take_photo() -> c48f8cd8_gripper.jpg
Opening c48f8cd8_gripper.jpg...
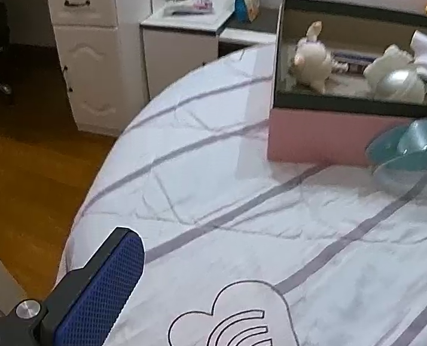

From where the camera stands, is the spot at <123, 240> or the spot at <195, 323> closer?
spot at <123, 240>
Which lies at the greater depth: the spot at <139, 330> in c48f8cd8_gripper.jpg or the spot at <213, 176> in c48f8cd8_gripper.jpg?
spot at <213, 176> in c48f8cd8_gripper.jpg
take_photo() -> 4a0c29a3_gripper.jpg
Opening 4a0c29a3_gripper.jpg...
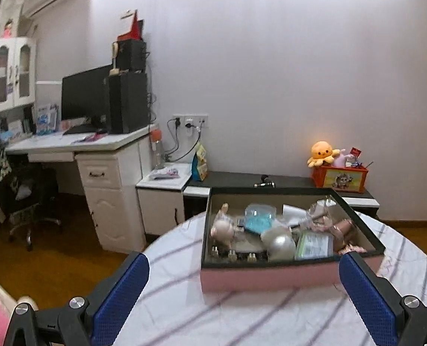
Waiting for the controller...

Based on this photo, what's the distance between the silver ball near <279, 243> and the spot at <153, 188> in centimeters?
109.1
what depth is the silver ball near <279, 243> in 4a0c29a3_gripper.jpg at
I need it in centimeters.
32.3
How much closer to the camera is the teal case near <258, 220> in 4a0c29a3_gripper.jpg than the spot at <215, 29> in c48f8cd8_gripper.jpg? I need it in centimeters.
78.2
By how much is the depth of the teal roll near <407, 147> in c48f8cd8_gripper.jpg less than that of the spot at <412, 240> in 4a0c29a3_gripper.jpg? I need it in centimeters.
105.7
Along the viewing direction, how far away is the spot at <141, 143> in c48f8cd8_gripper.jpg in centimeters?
29.1
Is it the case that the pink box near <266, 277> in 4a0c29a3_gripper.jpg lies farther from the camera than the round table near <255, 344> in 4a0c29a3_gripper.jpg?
Yep
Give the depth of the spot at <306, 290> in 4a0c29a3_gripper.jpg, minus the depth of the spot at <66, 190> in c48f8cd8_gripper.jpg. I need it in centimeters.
-98.1
